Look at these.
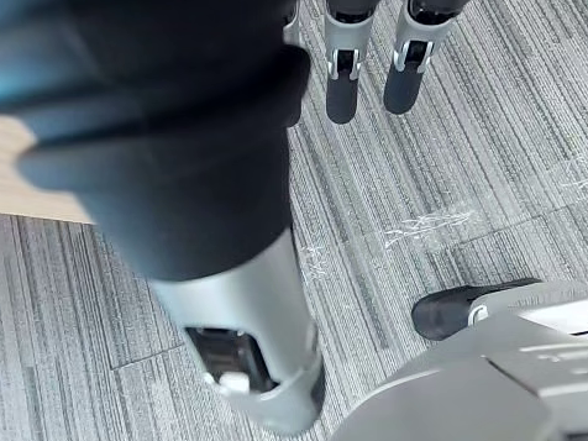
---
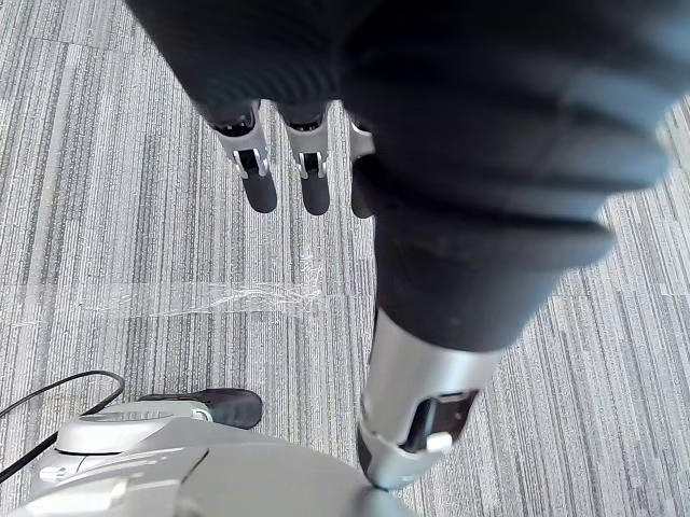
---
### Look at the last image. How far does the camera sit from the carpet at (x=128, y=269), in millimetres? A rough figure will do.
533 millimetres

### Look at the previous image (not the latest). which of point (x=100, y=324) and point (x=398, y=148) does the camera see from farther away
point (x=100, y=324)

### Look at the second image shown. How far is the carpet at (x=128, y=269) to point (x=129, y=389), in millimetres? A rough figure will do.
187 millimetres

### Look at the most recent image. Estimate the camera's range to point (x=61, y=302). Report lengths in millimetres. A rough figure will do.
497 millimetres

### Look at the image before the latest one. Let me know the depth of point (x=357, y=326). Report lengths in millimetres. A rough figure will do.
590 millimetres

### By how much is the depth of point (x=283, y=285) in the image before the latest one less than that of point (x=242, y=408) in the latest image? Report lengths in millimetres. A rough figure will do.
446 millimetres

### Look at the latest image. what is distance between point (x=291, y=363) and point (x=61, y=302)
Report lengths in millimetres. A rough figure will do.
362 millimetres

